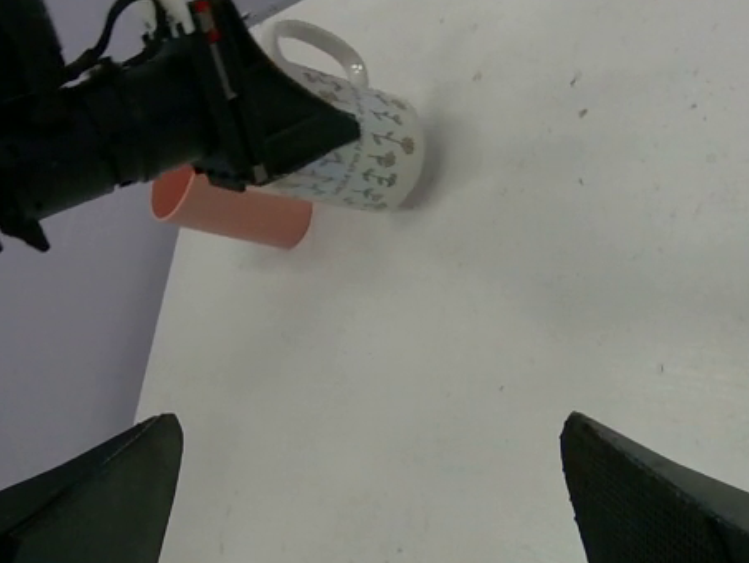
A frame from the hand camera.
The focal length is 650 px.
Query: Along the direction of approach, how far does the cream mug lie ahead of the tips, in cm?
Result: 30.0 centimetres
